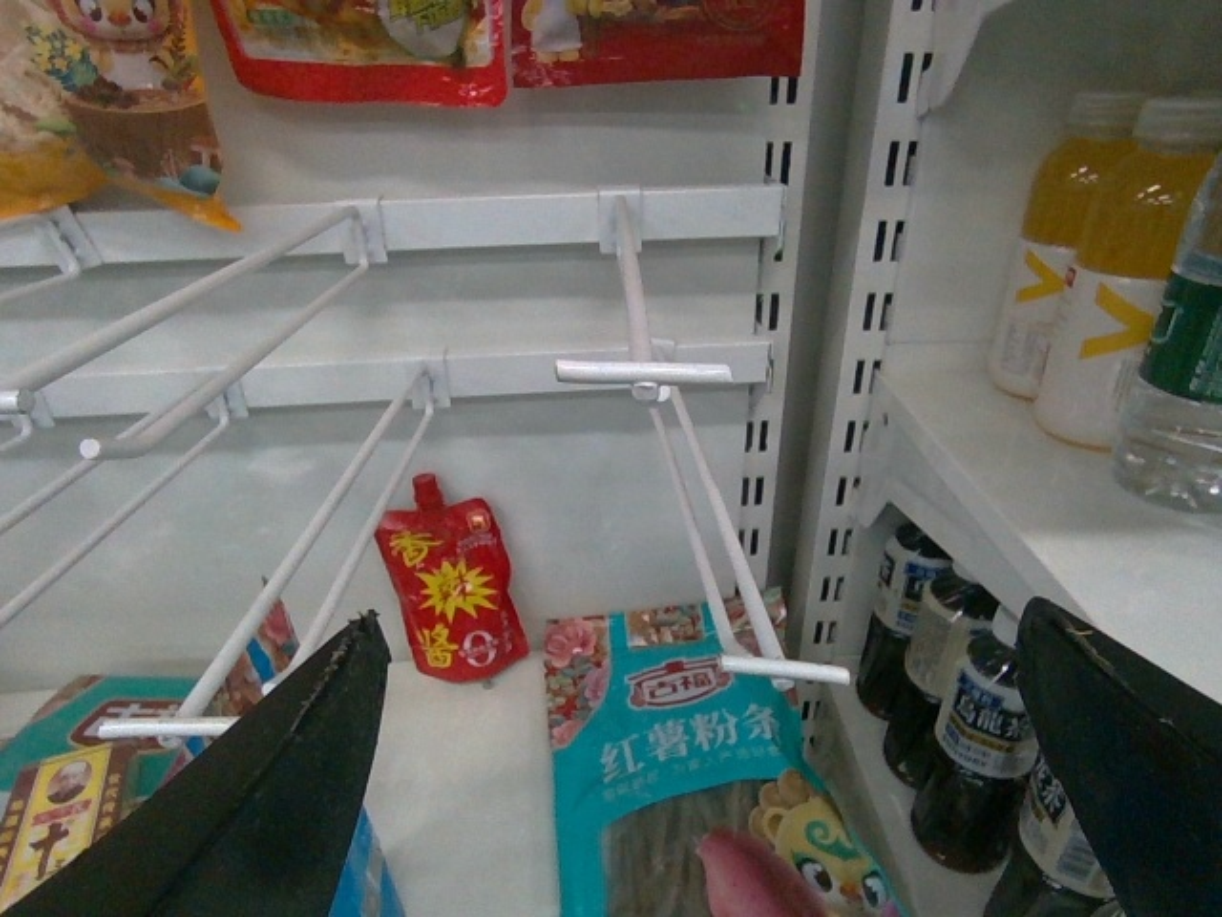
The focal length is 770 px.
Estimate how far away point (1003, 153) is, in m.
0.48
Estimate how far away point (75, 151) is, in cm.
39.2
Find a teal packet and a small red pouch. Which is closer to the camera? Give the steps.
Teal packet: at (688, 765), depth ≈ 48.9 cm
Small red pouch: at (453, 581), depth ≈ 59.1 cm
Depths: 48.9 < 59.1
Closer: teal packet
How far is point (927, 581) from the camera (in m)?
0.56
